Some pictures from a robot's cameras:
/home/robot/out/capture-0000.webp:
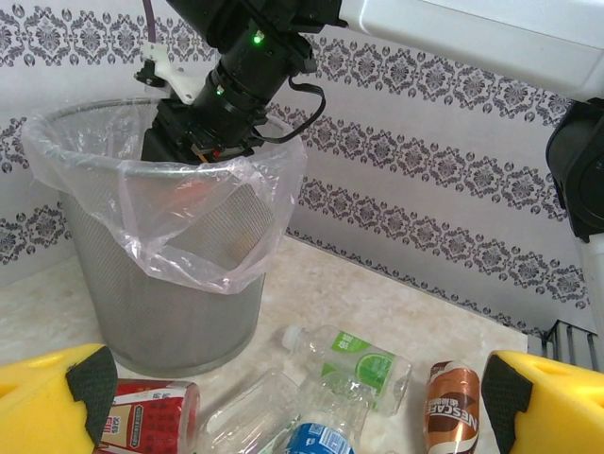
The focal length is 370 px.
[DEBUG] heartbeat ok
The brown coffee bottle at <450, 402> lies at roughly 40 centimeters from the camera.
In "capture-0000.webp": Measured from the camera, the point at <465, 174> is 62 centimeters away.
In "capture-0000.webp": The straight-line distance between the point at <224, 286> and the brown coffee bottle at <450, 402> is 27 centimeters.
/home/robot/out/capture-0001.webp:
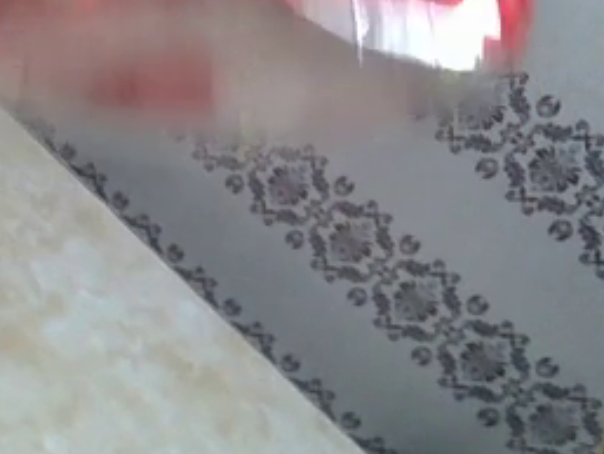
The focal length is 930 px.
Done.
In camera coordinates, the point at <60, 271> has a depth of 56 centimeters.
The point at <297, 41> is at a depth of 10 centimeters.
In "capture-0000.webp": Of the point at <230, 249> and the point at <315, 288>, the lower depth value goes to the point at <230, 249>.
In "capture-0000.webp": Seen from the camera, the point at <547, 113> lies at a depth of 53 centimeters.
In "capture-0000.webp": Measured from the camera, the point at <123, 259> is 34 centimeters away.
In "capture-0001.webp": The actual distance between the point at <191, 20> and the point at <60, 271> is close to 49 centimeters.
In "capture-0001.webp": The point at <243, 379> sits 61 centimeters from the camera.
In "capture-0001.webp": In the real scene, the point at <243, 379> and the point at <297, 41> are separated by 52 centimeters, point to point.
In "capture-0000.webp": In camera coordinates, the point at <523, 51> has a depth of 23 centimeters.
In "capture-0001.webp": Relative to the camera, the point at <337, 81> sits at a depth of 10 centimeters.
